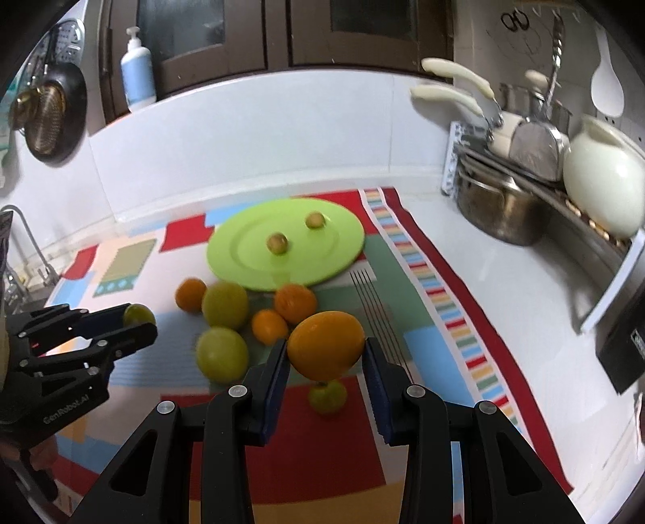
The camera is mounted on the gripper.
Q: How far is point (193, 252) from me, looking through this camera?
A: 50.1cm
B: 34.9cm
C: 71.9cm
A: B
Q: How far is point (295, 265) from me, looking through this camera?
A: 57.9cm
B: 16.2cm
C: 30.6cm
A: C
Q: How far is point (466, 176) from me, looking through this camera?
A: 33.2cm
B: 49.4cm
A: A
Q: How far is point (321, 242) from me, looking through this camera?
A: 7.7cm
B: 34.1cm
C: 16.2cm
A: B
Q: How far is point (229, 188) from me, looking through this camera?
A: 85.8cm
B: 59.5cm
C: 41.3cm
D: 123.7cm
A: C
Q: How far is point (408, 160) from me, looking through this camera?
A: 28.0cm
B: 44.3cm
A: B
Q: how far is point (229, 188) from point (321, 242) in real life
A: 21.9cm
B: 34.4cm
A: A
